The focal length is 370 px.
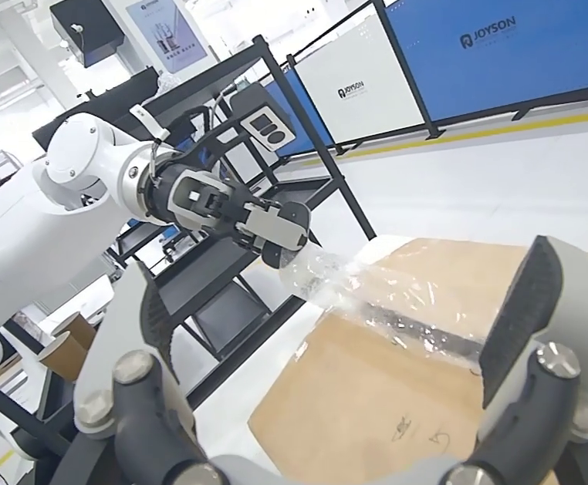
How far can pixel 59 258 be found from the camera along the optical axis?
0.386 metres

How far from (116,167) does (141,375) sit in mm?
317

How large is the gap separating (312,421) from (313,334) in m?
0.080

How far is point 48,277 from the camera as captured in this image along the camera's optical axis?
39.3 centimetres

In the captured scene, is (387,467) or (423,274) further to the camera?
(423,274)

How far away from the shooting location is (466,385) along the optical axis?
0.204 m

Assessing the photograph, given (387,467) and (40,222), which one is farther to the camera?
(40,222)

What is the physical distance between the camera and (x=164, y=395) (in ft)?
0.266

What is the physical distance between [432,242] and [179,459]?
0.309m

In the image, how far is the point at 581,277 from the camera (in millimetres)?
73

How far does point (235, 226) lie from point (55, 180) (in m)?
0.198

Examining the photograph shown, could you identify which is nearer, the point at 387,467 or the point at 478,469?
the point at 478,469

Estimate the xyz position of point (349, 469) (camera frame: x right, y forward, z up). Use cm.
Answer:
(3.0, 21.3, -13.0)

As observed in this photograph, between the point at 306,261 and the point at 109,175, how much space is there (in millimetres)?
202

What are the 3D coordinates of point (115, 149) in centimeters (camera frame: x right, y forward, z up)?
(-16.4, 36.3, 8.3)

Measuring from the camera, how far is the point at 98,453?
0.264 feet

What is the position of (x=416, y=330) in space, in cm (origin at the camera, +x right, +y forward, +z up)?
(8.3, 25.4, -6.4)

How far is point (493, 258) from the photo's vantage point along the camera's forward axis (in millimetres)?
272

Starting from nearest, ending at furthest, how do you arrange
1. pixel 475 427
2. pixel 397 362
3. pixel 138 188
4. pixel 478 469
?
pixel 478 469 < pixel 475 427 < pixel 397 362 < pixel 138 188

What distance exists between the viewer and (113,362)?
0.091m

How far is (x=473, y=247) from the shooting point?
29.7cm

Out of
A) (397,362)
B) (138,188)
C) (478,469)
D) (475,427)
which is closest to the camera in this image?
(478,469)

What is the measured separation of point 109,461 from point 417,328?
8.29 inches
